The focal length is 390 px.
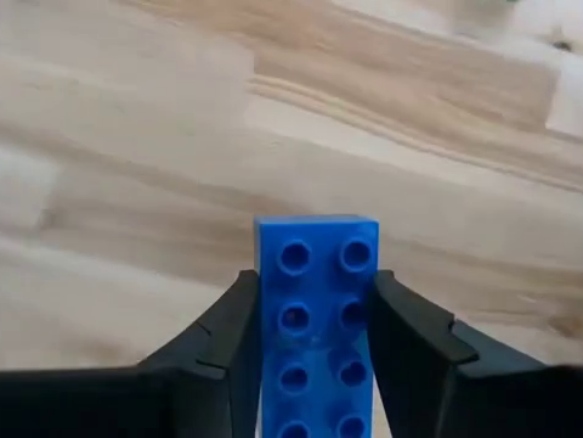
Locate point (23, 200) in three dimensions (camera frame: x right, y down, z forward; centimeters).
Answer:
(-14.2, -1.0, 20.3)

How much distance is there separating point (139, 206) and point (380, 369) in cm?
16.4

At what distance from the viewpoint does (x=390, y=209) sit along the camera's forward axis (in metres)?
0.226

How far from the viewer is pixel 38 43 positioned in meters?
0.201

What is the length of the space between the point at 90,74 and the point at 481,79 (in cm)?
21.7

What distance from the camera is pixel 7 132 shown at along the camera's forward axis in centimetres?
20.1

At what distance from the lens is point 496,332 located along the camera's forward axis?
0.237 metres

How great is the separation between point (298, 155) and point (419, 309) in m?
0.150

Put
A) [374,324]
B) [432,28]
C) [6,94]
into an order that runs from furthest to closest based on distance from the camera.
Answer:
[432,28]
[6,94]
[374,324]

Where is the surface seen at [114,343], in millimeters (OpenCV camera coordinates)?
(-97, 68, 212)

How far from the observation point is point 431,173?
0.228 metres

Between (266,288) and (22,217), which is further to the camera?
(22,217)

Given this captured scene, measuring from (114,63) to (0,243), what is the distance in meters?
0.113

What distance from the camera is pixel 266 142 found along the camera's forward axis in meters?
0.216

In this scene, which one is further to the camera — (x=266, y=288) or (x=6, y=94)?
(x=6, y=94)

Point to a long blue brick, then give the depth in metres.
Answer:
(315, 323), 0.099 metres

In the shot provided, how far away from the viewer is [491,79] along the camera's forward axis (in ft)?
0.751

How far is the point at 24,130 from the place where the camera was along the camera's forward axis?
0.662 feet
